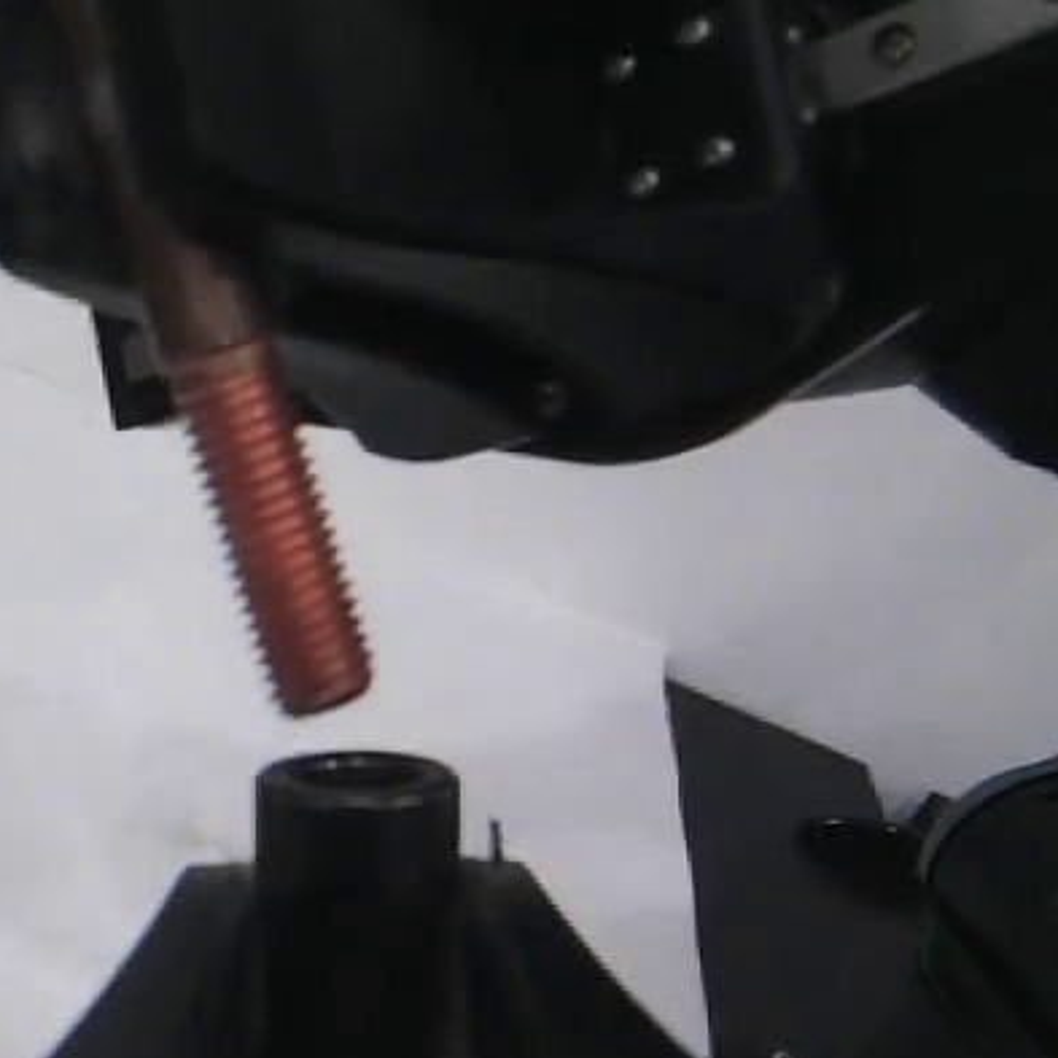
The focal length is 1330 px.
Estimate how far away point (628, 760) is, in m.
0.60
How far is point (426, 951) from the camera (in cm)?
10.5
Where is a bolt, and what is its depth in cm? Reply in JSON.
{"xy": [275, 539], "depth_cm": 11.5}
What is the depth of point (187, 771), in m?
0.50
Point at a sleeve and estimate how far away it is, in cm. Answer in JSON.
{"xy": [356, 1035], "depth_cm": 10.4}
